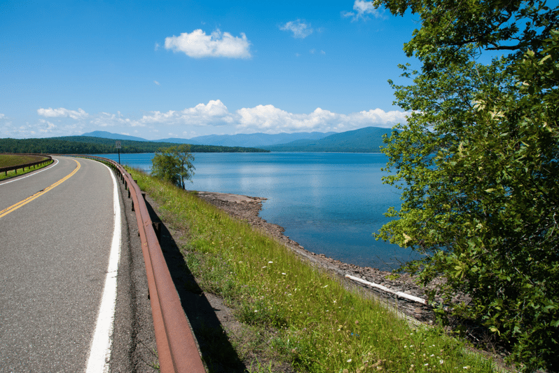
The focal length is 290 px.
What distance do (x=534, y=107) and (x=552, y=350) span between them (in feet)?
11.8

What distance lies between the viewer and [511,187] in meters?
4.37

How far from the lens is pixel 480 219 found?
4586 mm

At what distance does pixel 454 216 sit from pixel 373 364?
267 inches

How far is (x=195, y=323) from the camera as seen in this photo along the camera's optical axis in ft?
11.4

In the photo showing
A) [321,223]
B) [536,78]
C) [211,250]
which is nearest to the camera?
[536,78]

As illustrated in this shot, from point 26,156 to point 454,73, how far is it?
237 ft

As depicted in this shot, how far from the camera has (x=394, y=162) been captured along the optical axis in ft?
40.3

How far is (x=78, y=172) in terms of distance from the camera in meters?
26.6

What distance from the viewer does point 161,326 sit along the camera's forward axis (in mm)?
2463

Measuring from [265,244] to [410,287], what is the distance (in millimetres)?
7505

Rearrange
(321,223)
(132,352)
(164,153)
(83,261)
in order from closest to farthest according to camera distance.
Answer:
(132,352) → (83,261) → (321,223) → (164,153)

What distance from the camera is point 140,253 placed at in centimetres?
584

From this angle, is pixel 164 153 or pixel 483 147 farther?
pixel 164 153

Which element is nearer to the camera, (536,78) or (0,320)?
(0,320)

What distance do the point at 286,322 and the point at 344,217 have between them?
91.3ft

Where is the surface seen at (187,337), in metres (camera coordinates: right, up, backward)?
(-0.68, -1.12, -2.14)

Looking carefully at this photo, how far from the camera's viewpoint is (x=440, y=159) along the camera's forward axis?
5.83m

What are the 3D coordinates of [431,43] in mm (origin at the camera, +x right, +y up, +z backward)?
(4333, 4093, -8266)

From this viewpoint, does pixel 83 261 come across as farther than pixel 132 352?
Yes

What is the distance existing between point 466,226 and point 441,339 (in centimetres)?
186

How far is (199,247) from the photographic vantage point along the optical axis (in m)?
6.48

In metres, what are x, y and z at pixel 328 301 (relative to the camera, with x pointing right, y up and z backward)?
(0.85, -1.96, -4.95)
